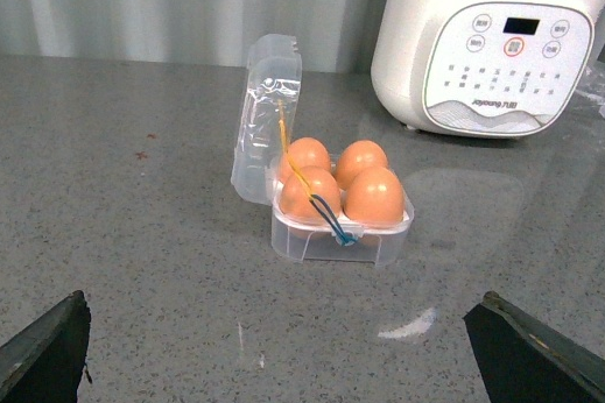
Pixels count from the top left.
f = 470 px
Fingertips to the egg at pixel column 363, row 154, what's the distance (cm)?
27.4 cm
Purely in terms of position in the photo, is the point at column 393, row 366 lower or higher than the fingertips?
lower
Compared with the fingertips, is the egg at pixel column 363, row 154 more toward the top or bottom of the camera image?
top
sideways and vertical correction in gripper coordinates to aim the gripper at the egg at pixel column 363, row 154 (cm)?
8.7 cm to the right, 7.0 cm down
